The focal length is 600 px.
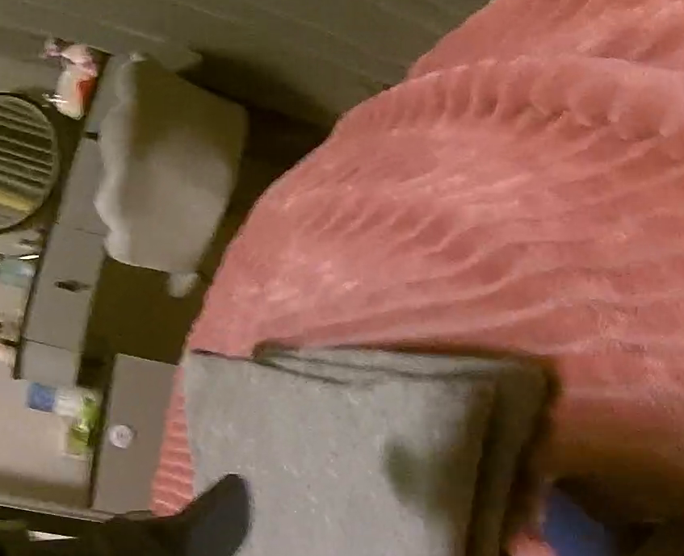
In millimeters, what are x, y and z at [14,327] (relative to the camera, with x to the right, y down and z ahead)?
(-889, 109, 1472)

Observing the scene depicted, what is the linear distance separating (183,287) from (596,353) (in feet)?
4.336

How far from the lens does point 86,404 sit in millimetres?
1489

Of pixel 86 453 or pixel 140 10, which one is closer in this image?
pixel 140 10

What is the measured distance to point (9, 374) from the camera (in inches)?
60.00

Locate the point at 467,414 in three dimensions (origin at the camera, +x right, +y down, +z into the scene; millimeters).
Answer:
(32, 35, 149)

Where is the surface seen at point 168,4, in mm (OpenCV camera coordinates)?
(-369, -578, 1148)

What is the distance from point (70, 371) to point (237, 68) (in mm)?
816

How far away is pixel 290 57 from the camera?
1294 millimetres

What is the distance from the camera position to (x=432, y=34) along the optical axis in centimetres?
109.9

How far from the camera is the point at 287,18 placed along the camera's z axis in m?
1.136

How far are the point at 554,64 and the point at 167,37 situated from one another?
1.293 metres

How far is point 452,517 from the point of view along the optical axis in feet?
0.472

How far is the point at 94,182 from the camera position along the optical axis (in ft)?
4.406

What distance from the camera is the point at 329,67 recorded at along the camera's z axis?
130.2cm

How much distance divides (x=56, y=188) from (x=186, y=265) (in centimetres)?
51.6

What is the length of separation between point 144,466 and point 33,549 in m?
1.433

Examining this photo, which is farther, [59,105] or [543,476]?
[59,105]

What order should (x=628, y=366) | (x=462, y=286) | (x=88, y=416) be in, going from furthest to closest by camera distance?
(x=88, y=416), (x=462, y=286), (x=628, y=366)

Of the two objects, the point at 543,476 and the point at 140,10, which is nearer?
the point at 543,476

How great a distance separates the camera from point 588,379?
135 mm

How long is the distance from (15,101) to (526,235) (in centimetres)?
179.5

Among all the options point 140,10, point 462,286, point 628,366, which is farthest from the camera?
point 140,10
